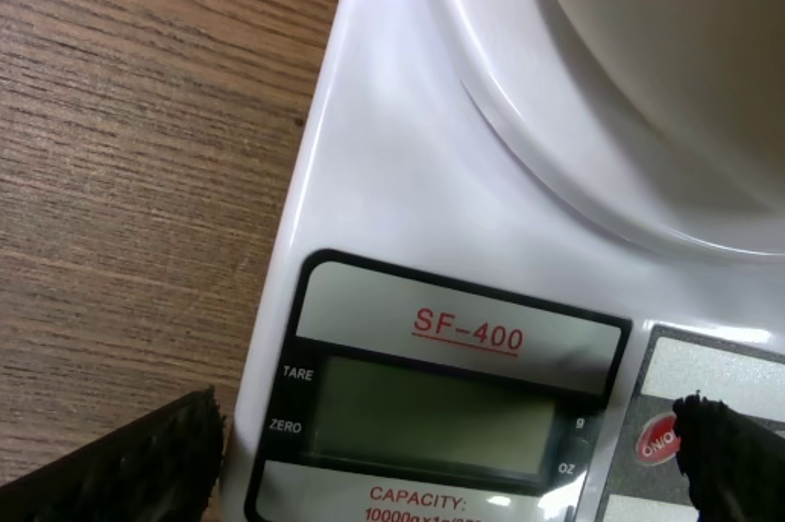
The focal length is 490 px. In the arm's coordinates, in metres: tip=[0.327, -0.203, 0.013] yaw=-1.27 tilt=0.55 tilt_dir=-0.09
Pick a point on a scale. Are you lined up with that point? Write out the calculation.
Scale: pixel (501, 302)
Where the gripper would land: (452, 419)
Gap right in the image ~ 0.009 m
Gap up in the image ~ 0.023 m
Image right, in the arm's axes = (cos(yaw), sin(yaw)) = (cos(-1.27), sin(-1.27)) = (0.296, -0.955)
Image up, in the arm's axes = (-sin(yaw), cos(yaw)) = (0.955, 0.296)
Move = gap right * image right + gap up * image up = 0.009 * (0.296, -0.955) + 0.023 * (0.955, 0.296) = (0.025, -0.002) m
Target = tip + move = (0.327, -0.203) + (0.025, -0.002) = (0.352, -0.205) m
Length of the move = sqrt(0.025**2 + (-0.002)**2) = 0.025 m
Lined up (within 0.02 m)? 0.025 >= 0.02, so no
